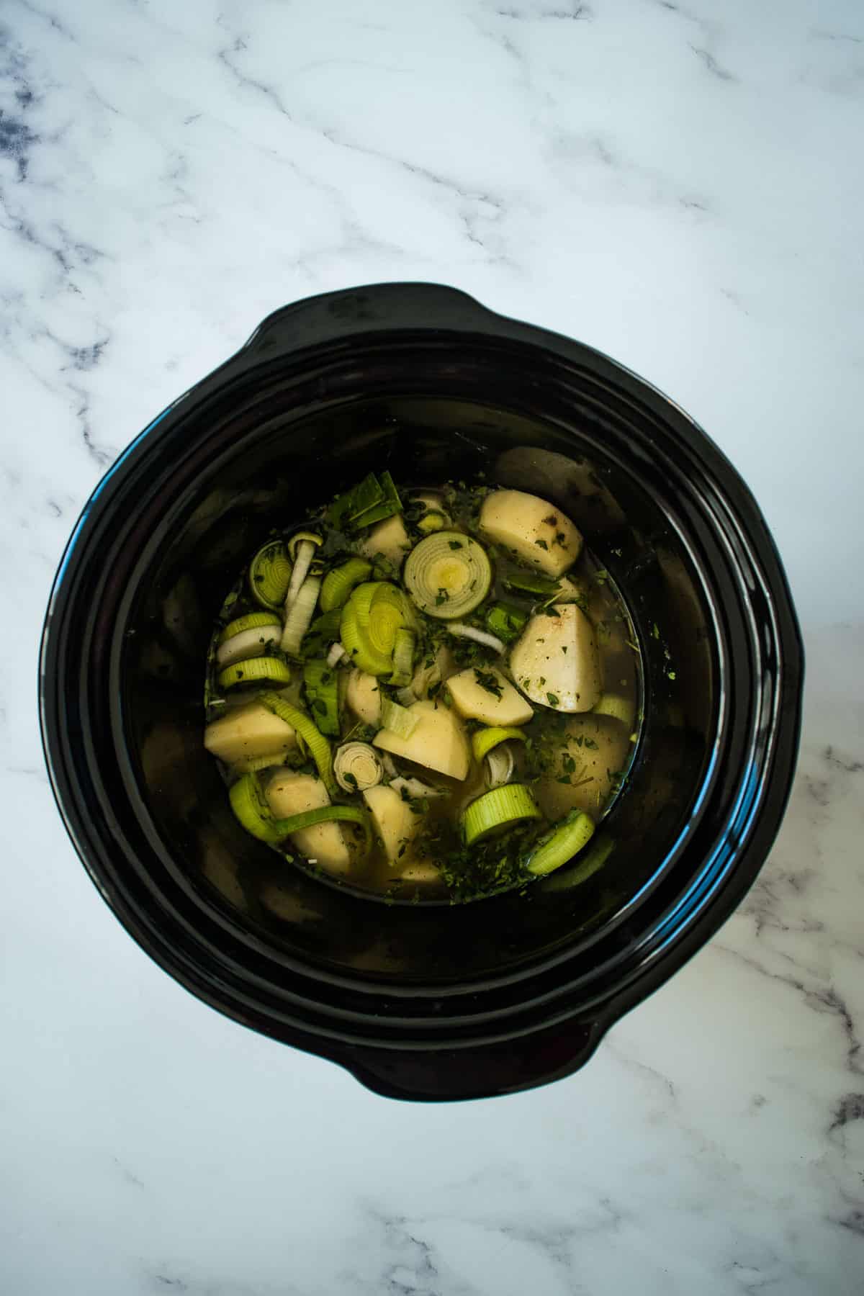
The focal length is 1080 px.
Query: Does the width of the white potato piece near (x=559, y=660) exceed 0.66 inches? Yes or no?
Result: yes
Query: What length does the sliced leek near (x=294, y=823) have? I need it in inches. Reply in plain English.
Result: The maximum extent of the sliced leek near (x=294, y=823) is roughly 2.2 inches.
